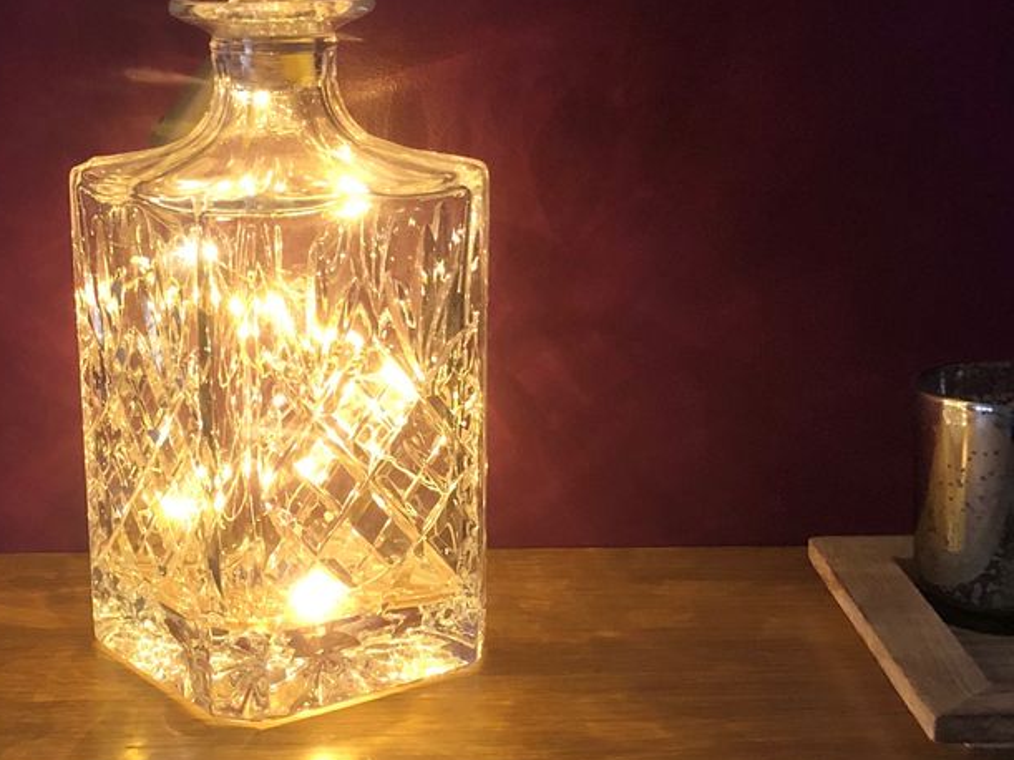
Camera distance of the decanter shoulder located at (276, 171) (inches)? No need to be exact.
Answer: around 27 inches
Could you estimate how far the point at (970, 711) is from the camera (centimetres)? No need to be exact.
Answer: around 66 centimetres
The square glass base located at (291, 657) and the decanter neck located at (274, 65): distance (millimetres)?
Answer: around 153 millimetres
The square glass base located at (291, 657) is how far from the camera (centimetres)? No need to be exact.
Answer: around 68 centimetres
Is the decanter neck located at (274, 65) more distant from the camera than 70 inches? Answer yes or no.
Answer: no
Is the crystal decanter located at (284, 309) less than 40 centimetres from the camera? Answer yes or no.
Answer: no
